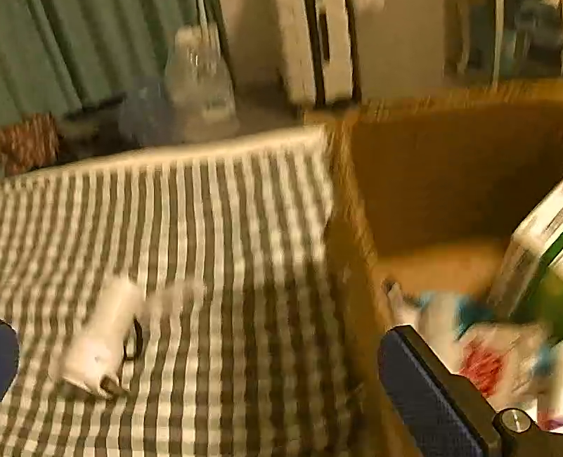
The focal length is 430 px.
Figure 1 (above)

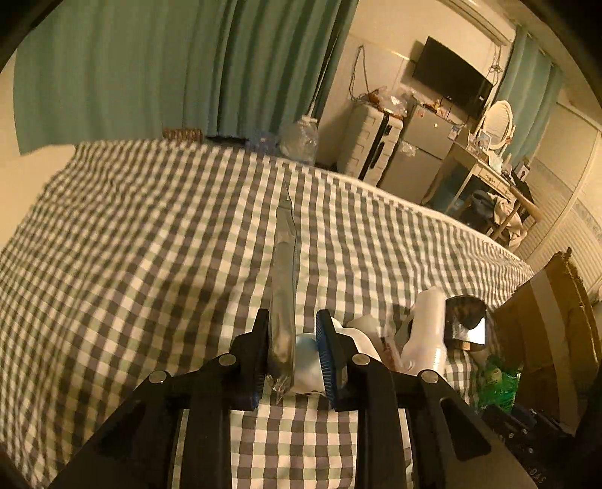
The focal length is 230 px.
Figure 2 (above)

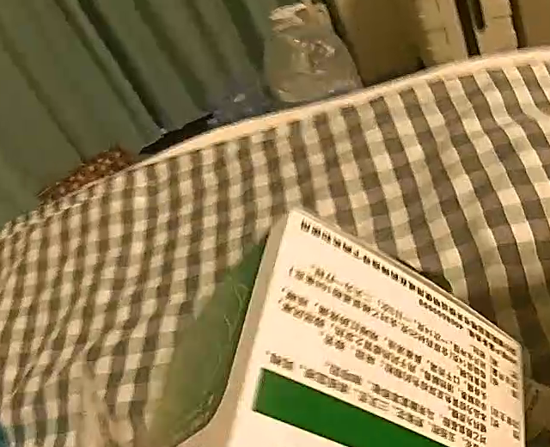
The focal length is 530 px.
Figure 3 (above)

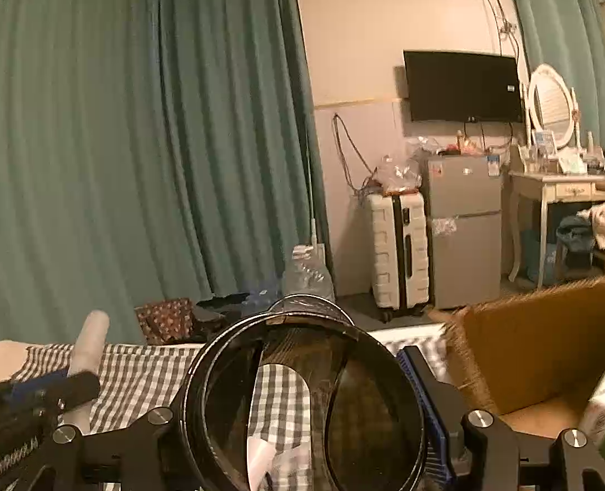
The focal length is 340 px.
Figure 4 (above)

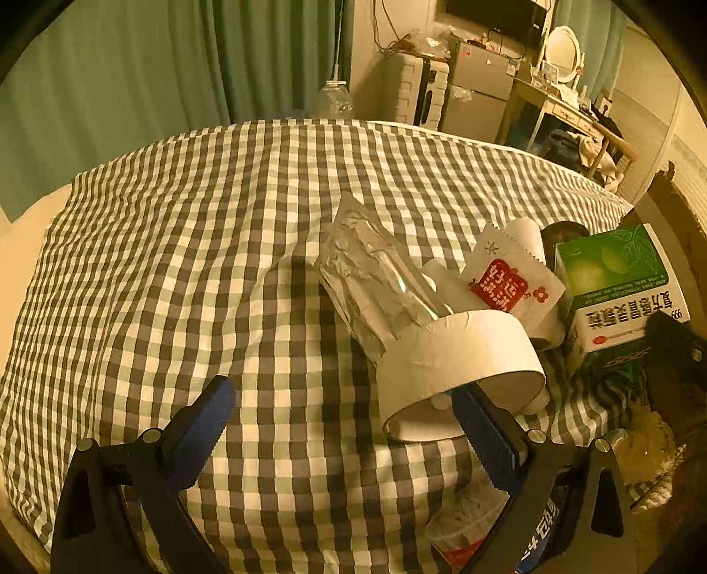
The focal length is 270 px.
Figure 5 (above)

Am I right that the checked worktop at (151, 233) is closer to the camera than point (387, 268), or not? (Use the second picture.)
yep
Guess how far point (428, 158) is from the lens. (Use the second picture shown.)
51.2 in
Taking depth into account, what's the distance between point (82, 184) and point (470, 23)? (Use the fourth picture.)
87.5 in
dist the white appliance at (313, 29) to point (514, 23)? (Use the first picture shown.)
32.4 in
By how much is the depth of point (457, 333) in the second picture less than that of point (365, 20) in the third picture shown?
62.8 in
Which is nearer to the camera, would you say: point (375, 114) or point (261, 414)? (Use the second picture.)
point (261, 414)
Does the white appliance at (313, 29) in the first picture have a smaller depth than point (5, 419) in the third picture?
nope
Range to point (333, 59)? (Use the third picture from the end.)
54.7 in
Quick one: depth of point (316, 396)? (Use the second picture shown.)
6.0 in
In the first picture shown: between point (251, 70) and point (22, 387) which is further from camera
point (251, 70)
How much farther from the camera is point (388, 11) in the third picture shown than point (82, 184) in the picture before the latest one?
22.7 in
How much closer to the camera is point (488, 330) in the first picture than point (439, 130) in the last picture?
40.3 in
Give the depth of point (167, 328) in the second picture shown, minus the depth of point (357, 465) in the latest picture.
1.2 in
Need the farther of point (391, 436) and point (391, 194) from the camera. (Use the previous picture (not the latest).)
point (391, 194)
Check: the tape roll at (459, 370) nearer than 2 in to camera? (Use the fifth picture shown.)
nope
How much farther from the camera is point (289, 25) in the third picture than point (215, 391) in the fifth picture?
49.4 in
